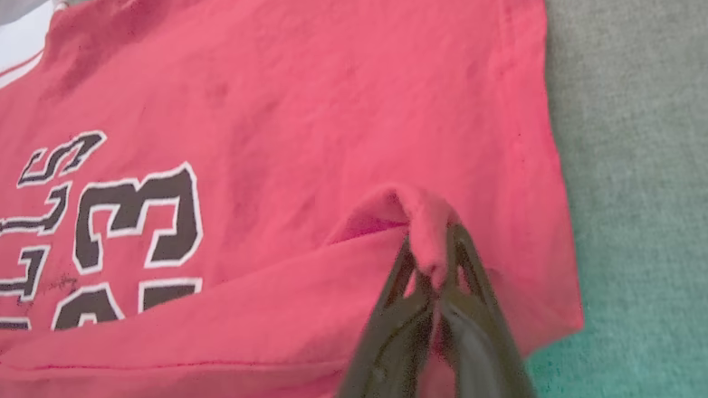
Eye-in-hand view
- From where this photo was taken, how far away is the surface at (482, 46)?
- Approx. 15.2 centimeters.
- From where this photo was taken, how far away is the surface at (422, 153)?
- Approx. 14.4 centimeters.
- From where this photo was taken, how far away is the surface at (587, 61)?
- Approx. 13.7 centimeters.
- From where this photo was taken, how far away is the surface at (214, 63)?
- Approx. 21.5 centimeters.
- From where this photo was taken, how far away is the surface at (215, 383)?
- Approx. 13.3 centimeters.
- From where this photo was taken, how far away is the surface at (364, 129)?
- Approx. 16.4 centimeters.
